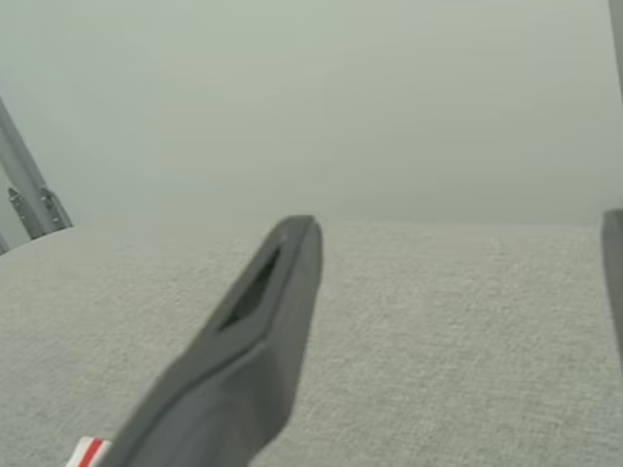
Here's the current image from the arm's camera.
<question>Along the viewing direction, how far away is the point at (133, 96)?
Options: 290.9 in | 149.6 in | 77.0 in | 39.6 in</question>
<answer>39.6 in</answer>
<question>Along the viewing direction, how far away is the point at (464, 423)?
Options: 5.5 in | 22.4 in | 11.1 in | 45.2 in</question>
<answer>11.1 in</answer>
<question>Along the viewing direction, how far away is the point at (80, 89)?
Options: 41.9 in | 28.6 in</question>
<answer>41.9 in</answer>
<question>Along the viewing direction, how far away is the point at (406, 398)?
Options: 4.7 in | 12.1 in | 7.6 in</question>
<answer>12.1 in</answer>
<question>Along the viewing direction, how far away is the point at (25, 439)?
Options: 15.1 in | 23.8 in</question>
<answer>15.1 in</answer>
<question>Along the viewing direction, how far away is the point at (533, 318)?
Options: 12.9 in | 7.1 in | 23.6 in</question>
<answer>12.9 in</answer>
